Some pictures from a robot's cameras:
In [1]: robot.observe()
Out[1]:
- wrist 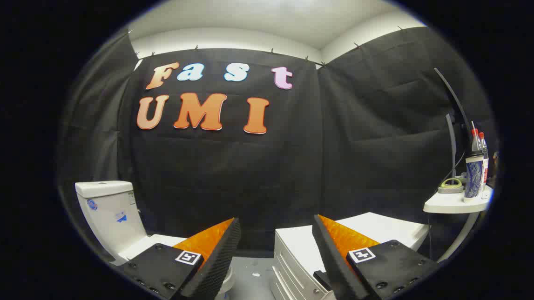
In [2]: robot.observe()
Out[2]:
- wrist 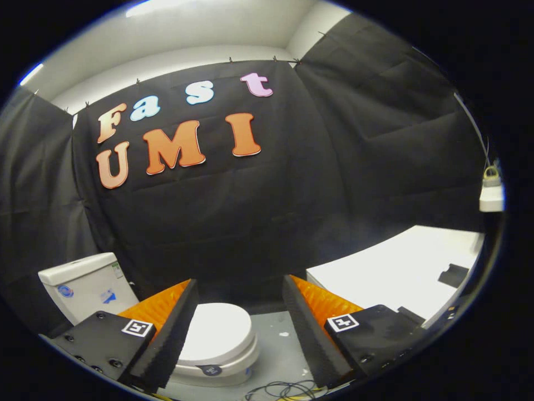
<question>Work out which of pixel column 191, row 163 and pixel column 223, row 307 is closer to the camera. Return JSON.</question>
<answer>{"answer": "pixel column 223, row 307"}</answer>
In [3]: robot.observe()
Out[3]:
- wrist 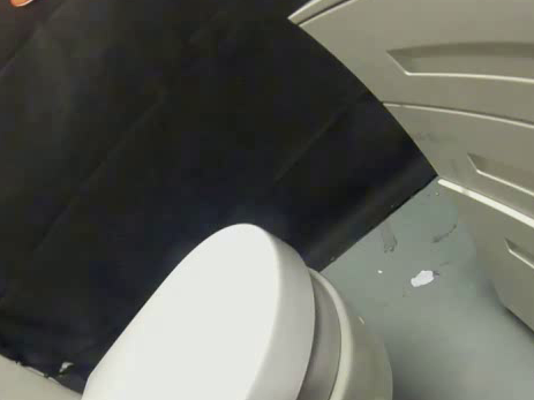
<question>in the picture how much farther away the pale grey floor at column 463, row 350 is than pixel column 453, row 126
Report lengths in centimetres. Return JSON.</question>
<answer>{"answer_cm": 27.4}</answer>
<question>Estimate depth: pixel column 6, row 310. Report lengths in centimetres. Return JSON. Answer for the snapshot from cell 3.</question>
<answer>{"answer_cm": 103.3}</answer>
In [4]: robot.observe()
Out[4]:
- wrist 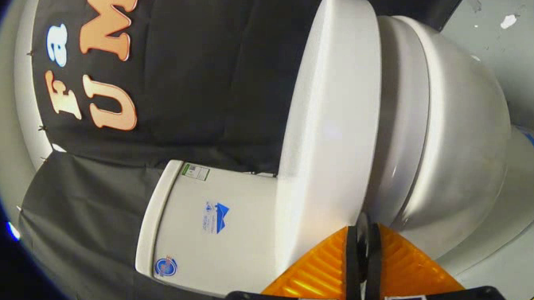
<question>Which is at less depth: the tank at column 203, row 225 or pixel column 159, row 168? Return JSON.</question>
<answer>{"answer": "tank at column 203, row 225"}</answer>
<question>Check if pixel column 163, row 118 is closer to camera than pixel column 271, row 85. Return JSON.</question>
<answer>{"answer": false}</answer>
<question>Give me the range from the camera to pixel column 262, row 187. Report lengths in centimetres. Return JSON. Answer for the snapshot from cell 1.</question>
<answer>{"answer_cm": 115.9}</answer>
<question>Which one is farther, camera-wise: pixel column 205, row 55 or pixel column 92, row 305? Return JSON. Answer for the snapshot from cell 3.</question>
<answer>{"answer": "pixel column 92, row 305"}</answer>
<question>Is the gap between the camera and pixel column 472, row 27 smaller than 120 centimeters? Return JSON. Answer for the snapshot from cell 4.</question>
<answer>{"answer": true}</answer>
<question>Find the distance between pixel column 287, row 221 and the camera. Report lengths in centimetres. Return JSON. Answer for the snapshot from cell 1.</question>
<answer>{"answer_cm": 114.1}</answer>
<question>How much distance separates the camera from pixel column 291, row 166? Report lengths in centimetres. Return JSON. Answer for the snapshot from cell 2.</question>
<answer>{"answer_cm": 118.4}</answer>
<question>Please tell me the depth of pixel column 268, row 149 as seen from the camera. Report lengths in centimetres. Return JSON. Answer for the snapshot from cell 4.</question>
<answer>{"answer_cm": 141.6}</answer>
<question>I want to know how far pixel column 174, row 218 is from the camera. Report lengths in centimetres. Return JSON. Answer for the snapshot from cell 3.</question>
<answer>{"answer_cm": 105.1}</answer>
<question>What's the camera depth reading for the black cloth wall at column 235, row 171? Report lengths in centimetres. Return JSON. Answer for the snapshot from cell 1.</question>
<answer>{"answer_cm": 113.9}</answer>
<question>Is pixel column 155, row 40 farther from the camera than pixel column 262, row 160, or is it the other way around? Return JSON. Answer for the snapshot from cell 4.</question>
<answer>{"answer": "pixel column 262, row 160"}</answer>
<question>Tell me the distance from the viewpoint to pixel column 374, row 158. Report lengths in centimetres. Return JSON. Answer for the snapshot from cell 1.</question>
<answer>{"answer_cm": 89.5}</answer>
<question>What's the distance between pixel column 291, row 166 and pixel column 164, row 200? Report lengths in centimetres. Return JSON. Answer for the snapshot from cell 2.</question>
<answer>{"answer_cm": 87.0}</answer>
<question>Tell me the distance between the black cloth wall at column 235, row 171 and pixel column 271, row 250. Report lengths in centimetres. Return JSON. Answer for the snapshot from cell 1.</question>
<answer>{"answer_cm": 84.8}</answer>
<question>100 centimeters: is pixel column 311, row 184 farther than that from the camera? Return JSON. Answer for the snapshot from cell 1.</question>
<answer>{"answer": true}</answer>
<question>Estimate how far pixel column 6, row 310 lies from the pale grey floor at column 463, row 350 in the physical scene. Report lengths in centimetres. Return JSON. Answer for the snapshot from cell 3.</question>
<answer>{"answer_cm": 136.2}</answer>
